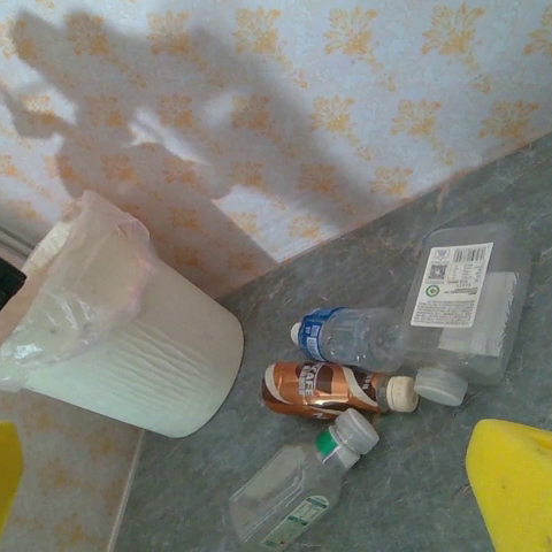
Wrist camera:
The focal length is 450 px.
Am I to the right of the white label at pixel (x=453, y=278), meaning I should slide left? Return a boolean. false
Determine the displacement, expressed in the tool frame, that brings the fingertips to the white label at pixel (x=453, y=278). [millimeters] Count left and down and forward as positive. -192, 111, 295
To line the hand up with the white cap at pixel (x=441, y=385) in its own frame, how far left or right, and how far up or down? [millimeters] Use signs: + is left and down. -165, 175
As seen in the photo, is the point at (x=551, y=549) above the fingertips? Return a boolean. false
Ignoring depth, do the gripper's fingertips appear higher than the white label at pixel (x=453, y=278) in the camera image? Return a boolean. false
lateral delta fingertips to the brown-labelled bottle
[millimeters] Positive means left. -72
